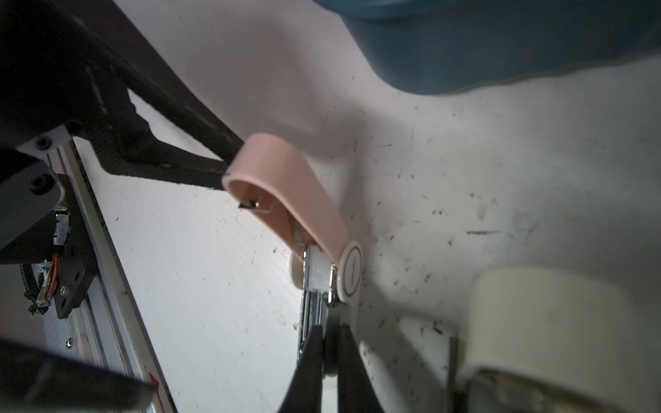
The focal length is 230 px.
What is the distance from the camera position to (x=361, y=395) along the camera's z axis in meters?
0.061

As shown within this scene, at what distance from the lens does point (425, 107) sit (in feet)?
0.367

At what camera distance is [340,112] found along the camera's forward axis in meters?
0.134

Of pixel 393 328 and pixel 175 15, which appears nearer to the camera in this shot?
pixel 393 328

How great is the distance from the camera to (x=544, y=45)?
0.072 m

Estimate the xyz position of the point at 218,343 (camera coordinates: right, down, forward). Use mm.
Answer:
(-73, 87, 153)

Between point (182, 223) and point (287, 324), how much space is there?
125 mm

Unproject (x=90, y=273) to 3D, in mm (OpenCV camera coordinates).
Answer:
(-255, 70, 246)

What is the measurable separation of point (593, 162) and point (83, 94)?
0.598ft

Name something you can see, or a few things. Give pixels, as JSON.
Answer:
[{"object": "pink stapler", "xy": [297, 193]}]

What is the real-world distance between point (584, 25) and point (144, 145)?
0.526 feet

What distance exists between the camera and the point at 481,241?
0.094 meters

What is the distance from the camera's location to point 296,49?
0.159m

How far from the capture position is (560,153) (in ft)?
0.284

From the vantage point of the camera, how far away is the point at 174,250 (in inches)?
7.53

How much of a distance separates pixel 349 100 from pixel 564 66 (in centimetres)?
8.9

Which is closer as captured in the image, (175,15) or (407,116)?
(407,116)

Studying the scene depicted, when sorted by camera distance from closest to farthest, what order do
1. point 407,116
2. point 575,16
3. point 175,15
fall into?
1. point 575,16
2. point 407,116
3. point 175,15
